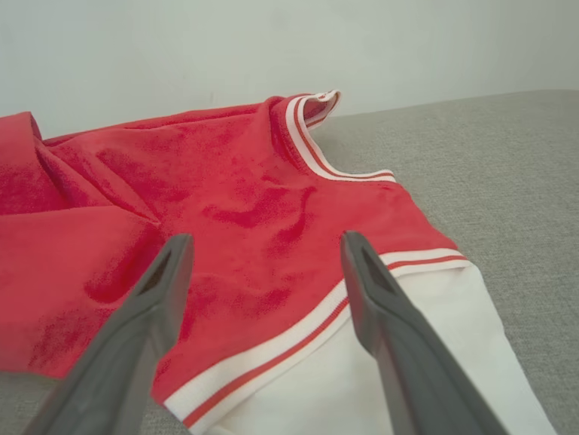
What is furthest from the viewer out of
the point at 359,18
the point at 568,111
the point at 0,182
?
the point at 359,18

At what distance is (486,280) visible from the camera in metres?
0.19

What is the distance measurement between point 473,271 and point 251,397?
5.08 inches

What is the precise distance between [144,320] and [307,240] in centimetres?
15.6

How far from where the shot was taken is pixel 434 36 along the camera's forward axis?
0.52 meters

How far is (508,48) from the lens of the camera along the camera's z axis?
52.6cm

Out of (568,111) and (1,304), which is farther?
(568,111)

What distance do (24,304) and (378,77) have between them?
52.1cm

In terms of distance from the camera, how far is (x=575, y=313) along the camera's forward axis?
166 mm

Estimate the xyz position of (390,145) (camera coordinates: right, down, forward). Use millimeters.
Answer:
(86, -61, 318)

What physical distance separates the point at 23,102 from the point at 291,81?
0.42 m

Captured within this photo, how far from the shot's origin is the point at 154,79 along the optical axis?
553 millimetres

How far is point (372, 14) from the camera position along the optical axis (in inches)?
19.99

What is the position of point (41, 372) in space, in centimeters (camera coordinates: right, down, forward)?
(-12.0, 7.5, 17.0)

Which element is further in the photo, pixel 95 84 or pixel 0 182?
pixel 95 84

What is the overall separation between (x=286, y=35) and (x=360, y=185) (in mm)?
353

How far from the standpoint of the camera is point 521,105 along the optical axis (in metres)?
0.37

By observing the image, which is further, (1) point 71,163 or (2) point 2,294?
(1) point 71,163

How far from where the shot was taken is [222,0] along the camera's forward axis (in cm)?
50.0

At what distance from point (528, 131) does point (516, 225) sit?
14.4cm

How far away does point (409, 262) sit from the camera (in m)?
0.20

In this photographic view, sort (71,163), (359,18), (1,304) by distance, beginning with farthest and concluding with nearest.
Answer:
(359,18) > (71,163) > (1,304)

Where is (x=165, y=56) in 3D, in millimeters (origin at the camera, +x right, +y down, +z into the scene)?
(-178, -232, 537)
